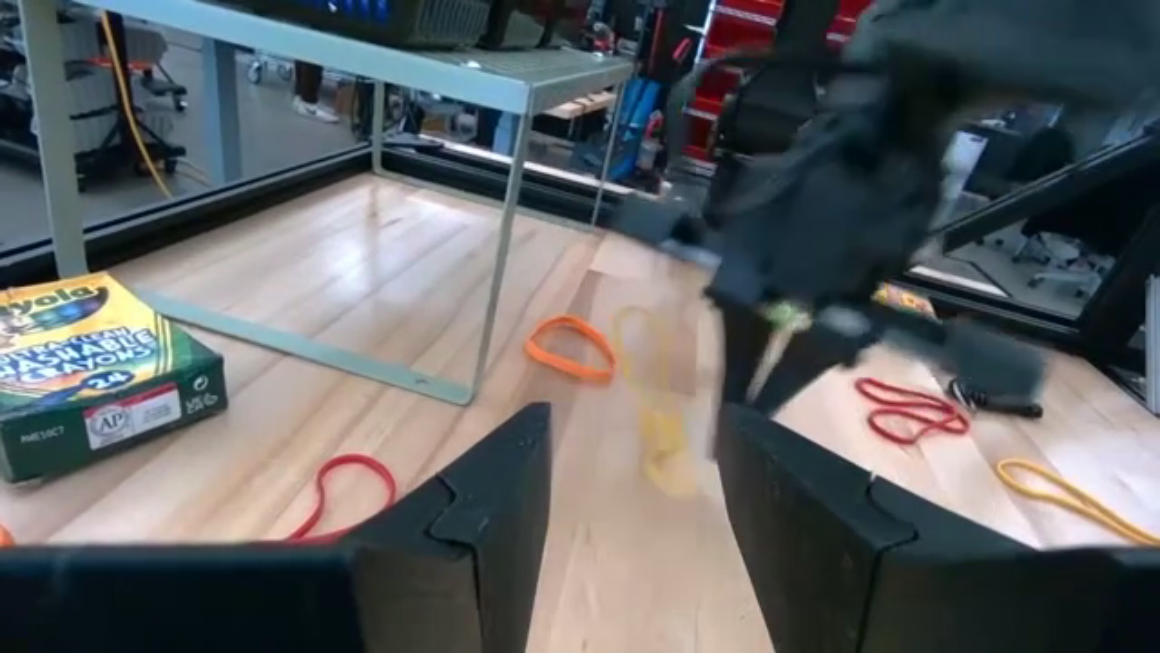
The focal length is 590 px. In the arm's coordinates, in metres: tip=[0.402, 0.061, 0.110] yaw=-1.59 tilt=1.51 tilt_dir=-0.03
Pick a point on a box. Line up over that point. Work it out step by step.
Box: at (111, 380)
Spot straight below the gripper: below the picture
Error right in the picture ≈ -0.177 m
Error up in the picture ≈ 0.098 m
Picture right, in the arm's axes = (cos(yaw), sin(yaw)) = (cos(-1.59), sin(-1.59)) = (-0.019, -1.000)
Picture up, in the arm's axes = (-sin(yaw), cos(yaw)) = (1.000, -0.019)
Move = error right × picture right + error up × picture up = -0.177 × (-0.019, -1.000) + 0.098 × (1.000, -0.019) = (0.101, 0.175) m
New position = tip + move = (0.402, 0.061) + (0.101, 0.175) = (0.503, 0.236) m
Distance to move = √(0.101² + 0.175²) = 0.202 m
Lined up before moving (within 0.02 m)? 0.202 ≥ 0.02, so no
